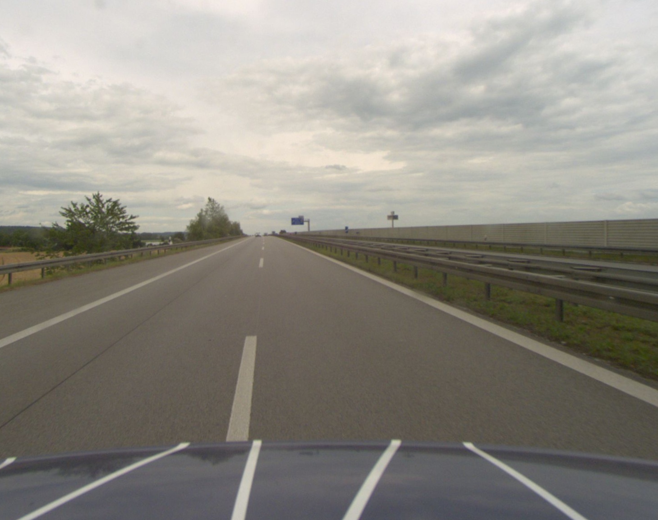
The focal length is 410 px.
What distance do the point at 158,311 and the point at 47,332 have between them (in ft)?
7.47

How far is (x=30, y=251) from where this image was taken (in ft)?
83.5

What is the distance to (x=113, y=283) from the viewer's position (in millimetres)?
13585

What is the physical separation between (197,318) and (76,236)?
82.8ft

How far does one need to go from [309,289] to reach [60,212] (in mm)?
23236

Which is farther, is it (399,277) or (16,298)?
(399,277)

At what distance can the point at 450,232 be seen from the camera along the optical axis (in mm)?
46245

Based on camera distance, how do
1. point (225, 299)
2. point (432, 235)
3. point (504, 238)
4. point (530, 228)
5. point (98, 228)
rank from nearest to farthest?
1. point (225, 299)
2. point (98, 228)
3. point (530, 228)
4. point (504, 238)
5. point (432, 235)

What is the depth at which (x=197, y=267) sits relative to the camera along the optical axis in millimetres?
18819

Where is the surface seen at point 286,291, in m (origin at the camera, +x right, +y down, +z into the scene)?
(-1.27, 0.83, 11.06)

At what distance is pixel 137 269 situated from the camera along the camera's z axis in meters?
18.5

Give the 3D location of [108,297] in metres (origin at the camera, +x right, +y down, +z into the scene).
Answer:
(-6.06, 1.05, 10.35)

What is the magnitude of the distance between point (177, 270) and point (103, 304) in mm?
8425

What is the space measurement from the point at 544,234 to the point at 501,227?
5116 mm

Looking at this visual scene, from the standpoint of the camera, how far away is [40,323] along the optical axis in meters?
7.35

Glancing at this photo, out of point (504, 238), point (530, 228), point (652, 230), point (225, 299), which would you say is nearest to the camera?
point (225, 299)

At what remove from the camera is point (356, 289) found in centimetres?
1129

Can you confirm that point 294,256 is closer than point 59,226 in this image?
Yes

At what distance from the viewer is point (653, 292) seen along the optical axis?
717cm

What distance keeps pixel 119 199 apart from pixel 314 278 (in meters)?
19.2

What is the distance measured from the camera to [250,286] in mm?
12140

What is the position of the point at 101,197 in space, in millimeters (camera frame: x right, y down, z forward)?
(-16642, -4493, 27218)

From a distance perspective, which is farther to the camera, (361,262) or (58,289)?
(361,262)
